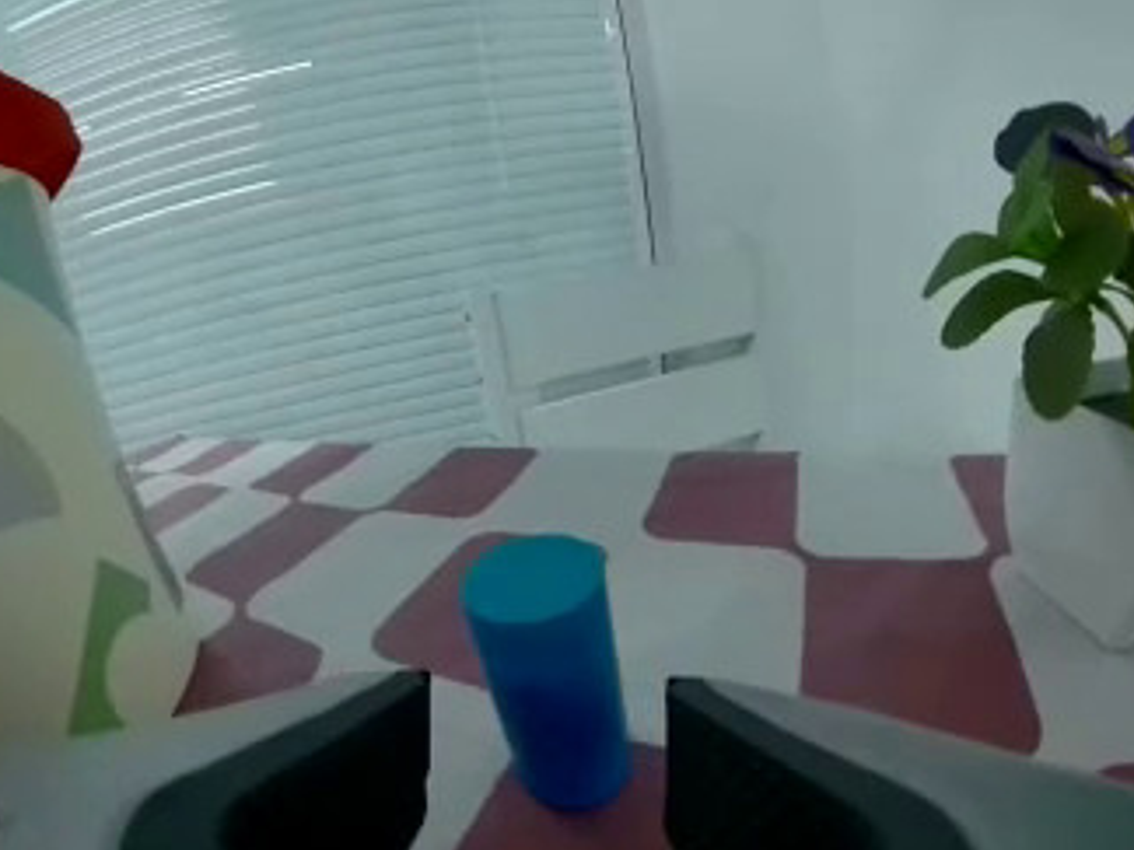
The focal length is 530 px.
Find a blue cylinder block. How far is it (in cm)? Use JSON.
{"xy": [551, 669], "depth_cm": 9.2}
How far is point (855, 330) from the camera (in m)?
0.638
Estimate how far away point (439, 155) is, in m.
0.535
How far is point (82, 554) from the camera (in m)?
0.128
